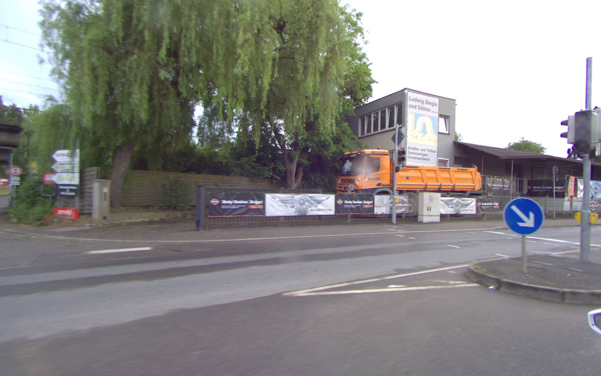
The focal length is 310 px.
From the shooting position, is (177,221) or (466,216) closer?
(177,221)

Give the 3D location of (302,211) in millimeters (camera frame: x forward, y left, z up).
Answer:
(12113, -95, -894)

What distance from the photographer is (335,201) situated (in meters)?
12.7

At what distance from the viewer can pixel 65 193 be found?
13591 mm

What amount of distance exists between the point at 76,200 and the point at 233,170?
8840 mm

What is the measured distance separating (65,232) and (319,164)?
72.1 feet

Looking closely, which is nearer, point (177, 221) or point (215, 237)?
point (215, 237)

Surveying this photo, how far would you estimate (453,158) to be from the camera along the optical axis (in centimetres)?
2460

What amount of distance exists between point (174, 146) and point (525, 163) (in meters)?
29.6

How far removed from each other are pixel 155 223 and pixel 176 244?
520 cm

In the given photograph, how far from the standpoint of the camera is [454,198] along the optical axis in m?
16.1

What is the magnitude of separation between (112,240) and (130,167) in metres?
7.72

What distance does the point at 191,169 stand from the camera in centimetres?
2007

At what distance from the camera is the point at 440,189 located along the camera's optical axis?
1797 cm

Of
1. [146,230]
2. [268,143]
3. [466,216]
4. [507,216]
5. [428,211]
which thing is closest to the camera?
[507,216]

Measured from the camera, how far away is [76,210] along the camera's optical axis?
41.9ft

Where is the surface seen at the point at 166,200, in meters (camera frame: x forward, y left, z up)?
(16.02, 6.92, -0.62)

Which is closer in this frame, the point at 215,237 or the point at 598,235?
the point at 215,237

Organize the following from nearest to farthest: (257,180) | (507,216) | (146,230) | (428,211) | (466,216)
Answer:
(507,216) < (146,230) < (428,211) < (466,216) < (257,180)

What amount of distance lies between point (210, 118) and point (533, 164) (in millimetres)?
29038

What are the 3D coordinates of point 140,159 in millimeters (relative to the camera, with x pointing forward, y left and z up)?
(18811, 9680, 1660)

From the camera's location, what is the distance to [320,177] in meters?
25.4

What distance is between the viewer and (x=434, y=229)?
1216cm
